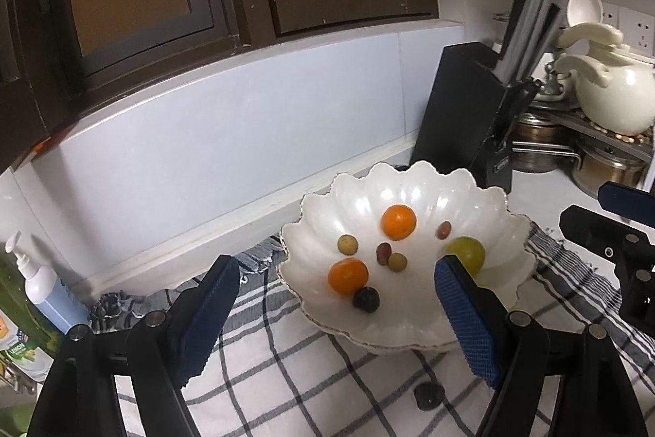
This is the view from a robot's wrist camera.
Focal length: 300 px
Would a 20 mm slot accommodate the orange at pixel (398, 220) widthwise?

No

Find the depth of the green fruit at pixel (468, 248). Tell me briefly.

Looks like 299 mm.

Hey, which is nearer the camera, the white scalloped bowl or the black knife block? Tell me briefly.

Pretty sure it's the white scalloped bowl.

